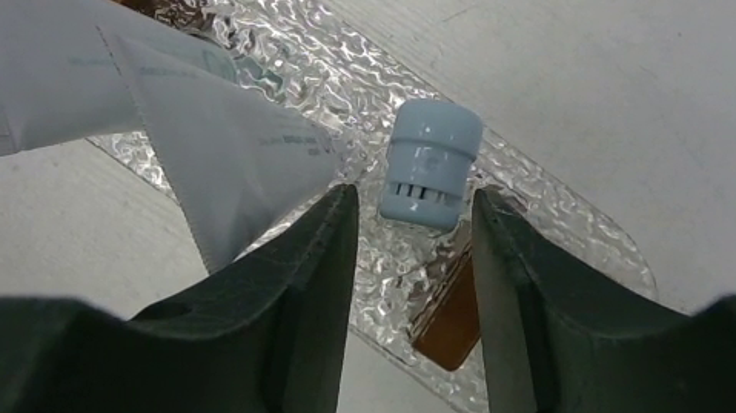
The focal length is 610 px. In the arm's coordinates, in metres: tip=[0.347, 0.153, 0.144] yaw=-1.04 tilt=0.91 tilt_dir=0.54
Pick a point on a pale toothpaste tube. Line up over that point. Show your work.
Pale toothpaste tube: pixel (39, 79)
Spot straight below the gripper: (412, 203)
Gap right in the image: about -0.082 m
Gap up in the image: about 0.028 m
Image right, in the arm's axes = (cos(yaw), sin(yaw)) = (cos(-1.04), sin(-1.04)) = (0.506, -0.862)
Image up, in the arm's axes = (-sin(yaw), cos(yaw)) = (0.862, 0.506)
Move = gap right * image right + gap up * image up = -0.082 * (0.506, -0.862) + 0.028 * (0.862, 0.506) = (-0.017, 0.085) m
New position = tip + move = (0.347, 0.153) + (-0.017, 0.085) = (0.330, 0.238) m
Length of the move = sqrt((-0.017)^2 + 0.085^2) = 0.087 m
Lined up to begin with (within 0.02 m)? 0.087 >= 0.02, so no
